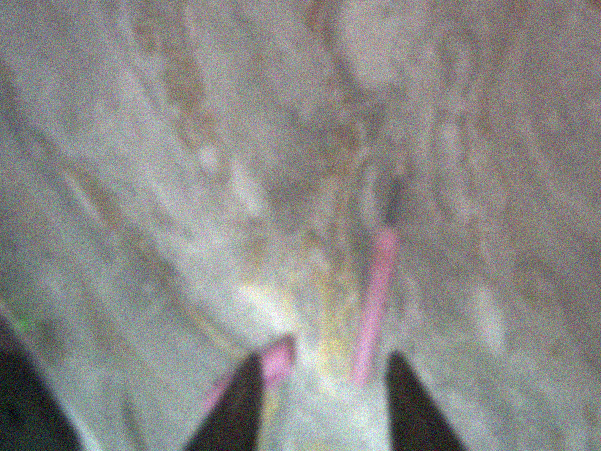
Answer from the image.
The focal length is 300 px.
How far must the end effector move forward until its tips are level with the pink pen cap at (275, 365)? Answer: 4.9 centimetres.
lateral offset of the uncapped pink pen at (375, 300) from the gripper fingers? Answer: Right: 2.9 centimetres.
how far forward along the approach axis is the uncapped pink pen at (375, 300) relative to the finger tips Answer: 6.1 centimetres.
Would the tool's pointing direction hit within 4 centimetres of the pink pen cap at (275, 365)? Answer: No.
